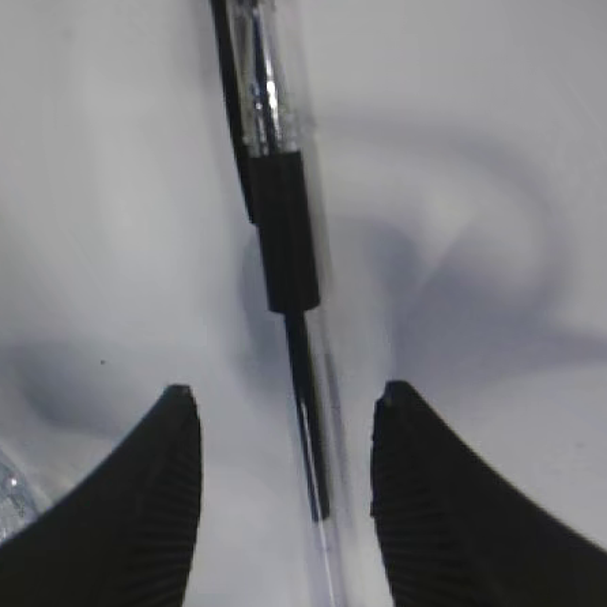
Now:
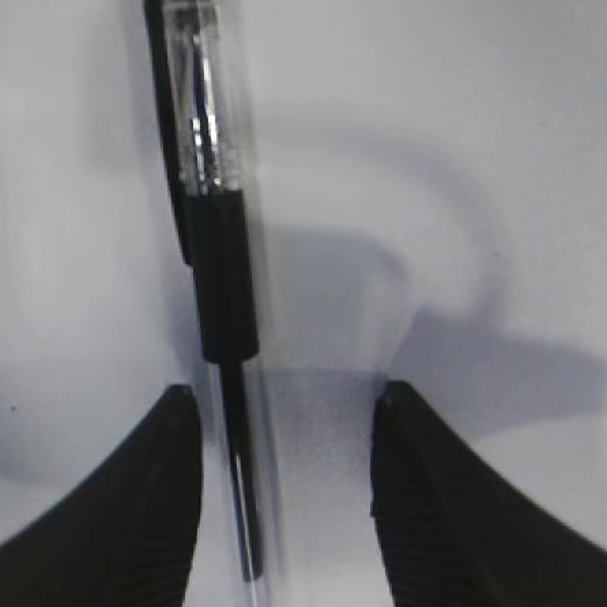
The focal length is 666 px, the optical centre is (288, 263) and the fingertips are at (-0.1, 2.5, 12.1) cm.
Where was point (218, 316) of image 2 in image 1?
[281, 269]
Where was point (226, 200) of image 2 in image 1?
[286, 160]
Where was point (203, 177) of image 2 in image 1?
[264, 139]
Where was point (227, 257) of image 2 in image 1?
[288, 214]
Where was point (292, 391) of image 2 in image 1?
[353, 342]
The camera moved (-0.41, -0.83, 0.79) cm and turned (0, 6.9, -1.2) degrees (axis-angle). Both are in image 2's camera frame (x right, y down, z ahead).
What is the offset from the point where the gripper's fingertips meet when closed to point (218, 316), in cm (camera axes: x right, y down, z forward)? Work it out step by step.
Match in image 1: (281, 269)
Lens distortion: small
Without the rotation = (281, 269) rotated by (0, -6.9, 1.2) degrees = (200, 268)
Shift in y = 268 − 316 = -48 px
Pixels from centre = 268 − 263 = 5 px
Depth = (focal length × move down − pixels from centre × move ahead) ÷ shift = (666 × (-0.83) − 5 × 0.79) ÷ (-48) = (-552.78 − 3.95) ÷ (-48) = -556.73 ÷ (-48) = 11.6 cm
Right of the camera = (x − centre x) × depth ÷ focal length = (218 − 288) × 11.6 ÷ 666 = -1.2 cm
Down from the camera = (y − centre y) × depth ÷ focal length = (316 − 263) × 11.6 ÷ 666 = 0.9 cm
From the fingertips = (right, down, depth) − fingertips = (-1.2, 0.9, 11.6) − (-0.1, 2.5, 12.1) = (-1.1, -1.6, -0.5) cm
Between the fingers? maybe
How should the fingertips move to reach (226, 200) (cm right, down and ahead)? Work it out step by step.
Match in image 1: (286, 160)
Lens distortion: small
Without the rotation = (286, 160) rotated by (0, -6.9, 1.2) degrees = (208, 158)
Shift in y = 158 − 200 = -42 px
Pixels from centre = 158 − 263 = -105 px
Depth = (focal length × move down − pixels from centre × move ahead) ÷ shift = (666 × (-0.83) − (-105) × 0.79) ÷ (-42) = (-552.78 − (-82.95)) ÷ (-42) = -469.83 ÷ (-42) = 11.2 cm
Right of the camera = (x − centre x) × depth ÷ focal length = (226 − 288) × 11.2 ÷ 666 = -1.0 cm
Down from the camera = (y − centre y) × depth ÷ focal length = (200 − 263) × 11.2 ÷ 666 = -1.1 cm
From the fingertips = (right, down, depth) − fingertips = (-1.0, -1.1, 11.2) − (-0.1, 2.5, 12.1) = (-0.9, -3.6, -0.9) cm
Between the fingers? no
